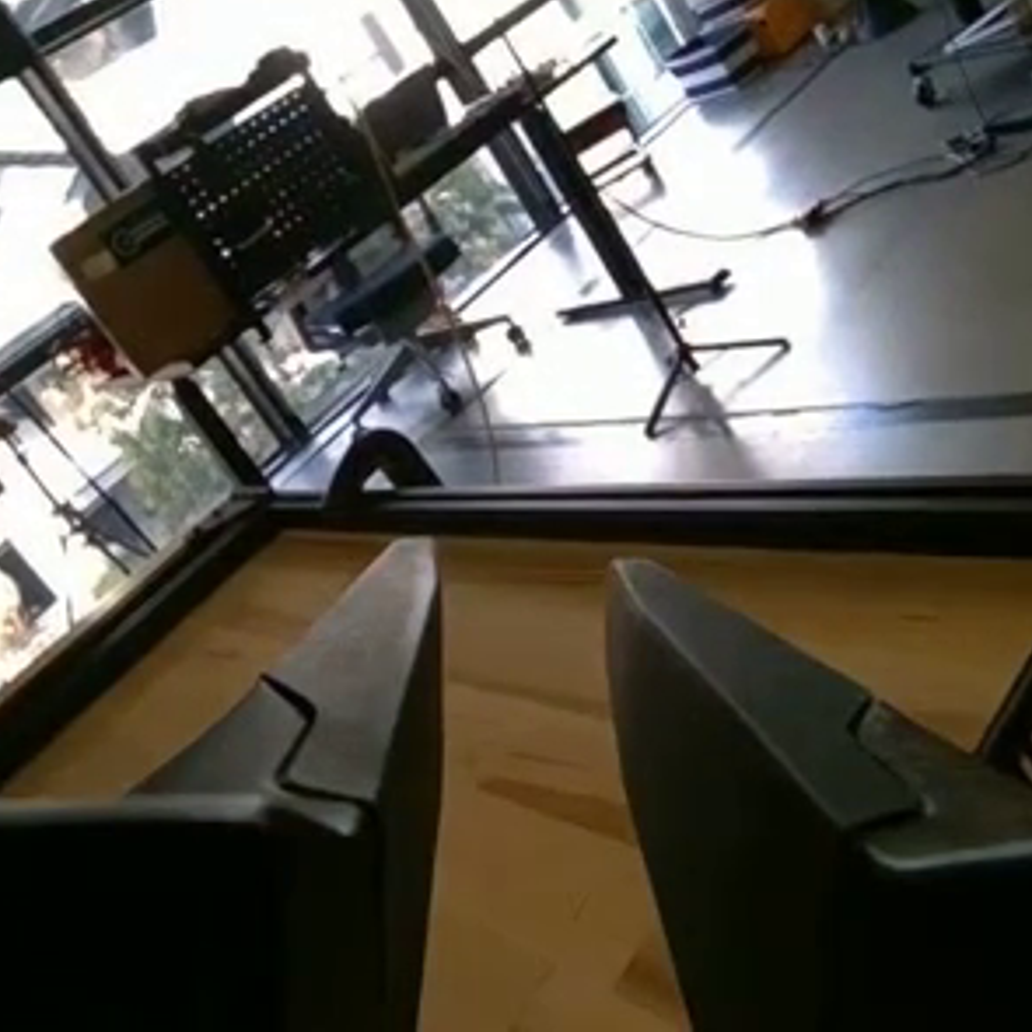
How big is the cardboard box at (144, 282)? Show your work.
Actual size ≈ 38.6 cm
Edge pixels: (97, 215), (200, 361)
Size in the image = √((200 - 97)² + (361 - 215)²) = 179 px
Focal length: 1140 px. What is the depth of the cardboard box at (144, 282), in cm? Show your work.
Distance = focal length · actual size / size in the image = 1140 · 38.6 / 179 = 245.8 cm
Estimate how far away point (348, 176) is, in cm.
267.2
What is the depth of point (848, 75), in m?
4.486
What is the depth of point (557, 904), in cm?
35.5
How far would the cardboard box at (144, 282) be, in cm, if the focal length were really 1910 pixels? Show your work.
Distance = focal length · actual size / size in the image = 1910 · 38.6 / 179 = 411.9 cm
